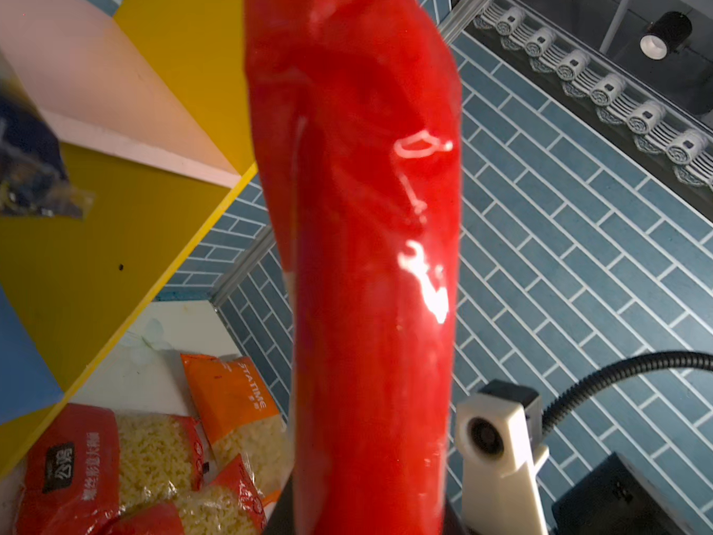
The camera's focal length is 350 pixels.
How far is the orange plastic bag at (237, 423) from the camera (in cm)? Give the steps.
Actual size ~ 13.8 cm
Edges: (208, 437), (276, 407)
Size in the image = sqrt((276 - 208)**2 + (437 - 407)**2) = 74 px
Depth = focal length * actual size / size in the image = 350 * 13.8 / 74 = 65.3 cm
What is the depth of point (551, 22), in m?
0.70
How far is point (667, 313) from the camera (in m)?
0.60
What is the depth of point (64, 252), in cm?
34.1
